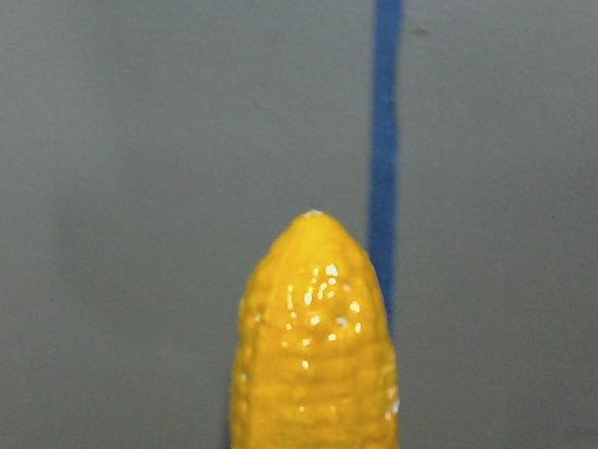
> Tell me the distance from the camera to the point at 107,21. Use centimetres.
22.7 cm
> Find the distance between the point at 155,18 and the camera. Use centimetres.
22.6 cm
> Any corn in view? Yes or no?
yes
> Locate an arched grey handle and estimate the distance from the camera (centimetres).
arched grey handle not found
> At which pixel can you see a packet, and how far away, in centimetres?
not visible
